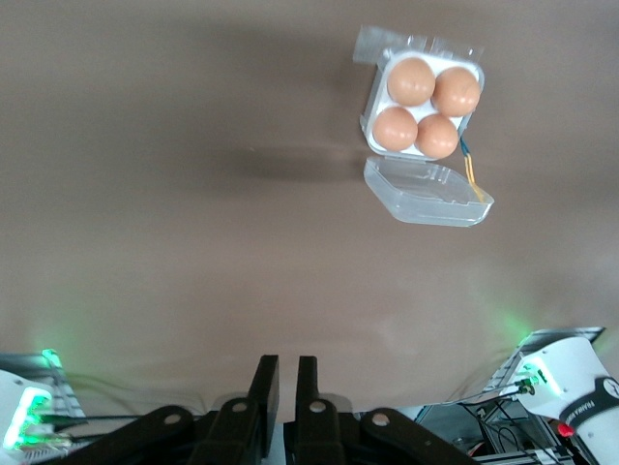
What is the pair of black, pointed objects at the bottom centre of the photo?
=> They are the fingers of a robot gripper.
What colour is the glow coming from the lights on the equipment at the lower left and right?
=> Green
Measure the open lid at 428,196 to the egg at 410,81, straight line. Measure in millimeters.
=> 105 mm
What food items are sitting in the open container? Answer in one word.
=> Eggs
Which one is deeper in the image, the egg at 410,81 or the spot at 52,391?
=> the spot at 52,391
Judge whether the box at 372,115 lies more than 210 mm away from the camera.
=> yes
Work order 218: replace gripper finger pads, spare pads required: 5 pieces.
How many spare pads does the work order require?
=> 5 pieces
